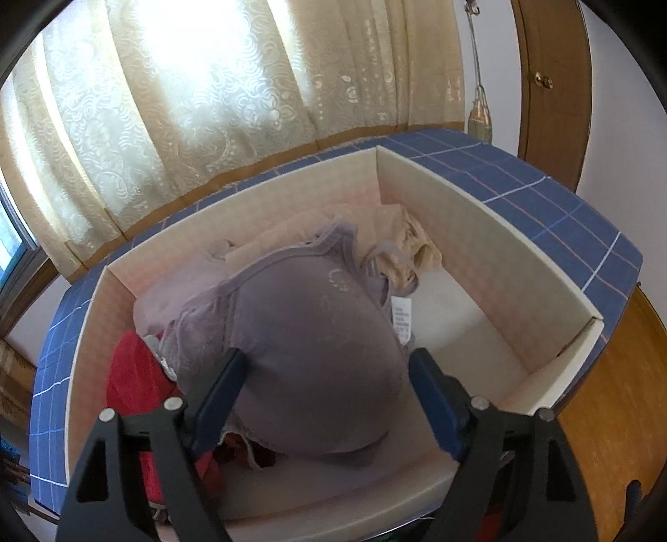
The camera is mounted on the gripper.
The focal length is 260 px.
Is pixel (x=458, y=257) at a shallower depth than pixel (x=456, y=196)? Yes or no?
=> no
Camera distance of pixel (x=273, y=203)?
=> approx. 26.5 centimetres
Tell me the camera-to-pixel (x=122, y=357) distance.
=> approx. 12.7 centimetres
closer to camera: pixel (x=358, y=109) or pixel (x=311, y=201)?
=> pixel (x=311, y=201)
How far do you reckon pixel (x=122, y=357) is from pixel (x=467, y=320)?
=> approx. 26.7 centimetres
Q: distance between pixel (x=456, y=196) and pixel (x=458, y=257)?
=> approx. 5.7 centimetres
